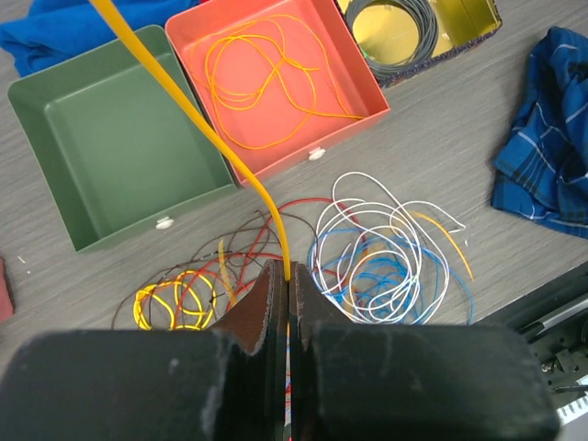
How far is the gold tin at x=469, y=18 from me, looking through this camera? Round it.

44 cm

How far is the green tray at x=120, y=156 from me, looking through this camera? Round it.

44 cm

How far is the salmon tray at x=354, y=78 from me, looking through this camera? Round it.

44 cm

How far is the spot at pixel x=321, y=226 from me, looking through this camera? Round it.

45 cm

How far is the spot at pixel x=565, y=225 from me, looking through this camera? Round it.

46 cm

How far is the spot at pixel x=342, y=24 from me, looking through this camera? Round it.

40 cm

